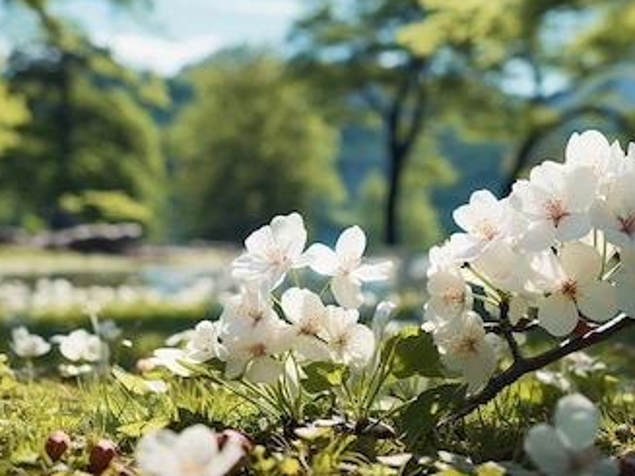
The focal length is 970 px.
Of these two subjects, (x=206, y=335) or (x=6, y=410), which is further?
(x=6, y=410)

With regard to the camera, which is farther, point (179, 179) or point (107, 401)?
point (179, 179)

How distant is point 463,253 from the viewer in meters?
1.87

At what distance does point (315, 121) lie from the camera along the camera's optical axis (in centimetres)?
5240

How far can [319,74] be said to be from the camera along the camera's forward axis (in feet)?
121

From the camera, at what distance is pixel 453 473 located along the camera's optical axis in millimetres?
1585

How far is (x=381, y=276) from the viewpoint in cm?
203

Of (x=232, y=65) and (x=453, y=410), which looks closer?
(x=453, y=410)

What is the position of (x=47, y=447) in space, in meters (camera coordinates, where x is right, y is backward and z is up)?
(-0.51, -1.87, -0.40)

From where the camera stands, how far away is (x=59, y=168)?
46.6 m

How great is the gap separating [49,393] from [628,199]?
1758 millimetres

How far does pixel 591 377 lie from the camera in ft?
8.78

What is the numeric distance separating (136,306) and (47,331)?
6.45 feet

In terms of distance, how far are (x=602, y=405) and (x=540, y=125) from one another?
3261cm

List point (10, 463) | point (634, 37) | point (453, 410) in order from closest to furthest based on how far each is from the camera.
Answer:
point (10, 463) < point (453, 410) < point (634, 37)

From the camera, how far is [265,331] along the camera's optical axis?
1.94m

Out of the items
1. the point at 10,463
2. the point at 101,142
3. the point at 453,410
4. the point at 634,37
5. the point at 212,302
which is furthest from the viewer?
the point at 101,142

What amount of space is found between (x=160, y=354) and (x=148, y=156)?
156ft

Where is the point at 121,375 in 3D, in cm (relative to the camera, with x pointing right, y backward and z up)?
(-47, -233, -33)

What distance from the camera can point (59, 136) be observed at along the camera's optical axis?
47178 millimetres

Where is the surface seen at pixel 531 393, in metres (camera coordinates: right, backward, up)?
(0.57, -2.56, -0.41)

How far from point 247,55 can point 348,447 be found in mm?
51035

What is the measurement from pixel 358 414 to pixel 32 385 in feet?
4.18
